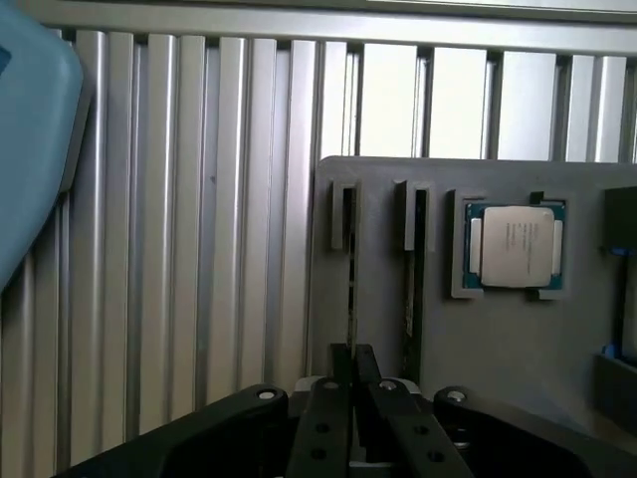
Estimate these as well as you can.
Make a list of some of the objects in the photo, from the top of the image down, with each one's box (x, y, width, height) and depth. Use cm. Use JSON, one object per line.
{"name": "blue plastic object", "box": [0, 1, 87, 291], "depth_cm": 18.3}
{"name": "gray plastic tray", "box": [310, 157, 327, 277], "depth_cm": 22.0}
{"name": "black plastic part", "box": [602, 187, 35, 63], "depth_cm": 20.5}
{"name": "silver CPU processor", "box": [469, 206, 94, 82], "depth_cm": 20.3}
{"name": "blue plastic object", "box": [609, 247, 27, 10], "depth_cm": 21.0}
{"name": "blue plastic object", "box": [602, 344, 15, 14], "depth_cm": 21.8}
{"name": "black plastic part", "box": [593, 355, 44, 79], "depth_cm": 20.6}
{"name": "black plastic part", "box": [434, 387, 203, 91], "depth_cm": 9.0}

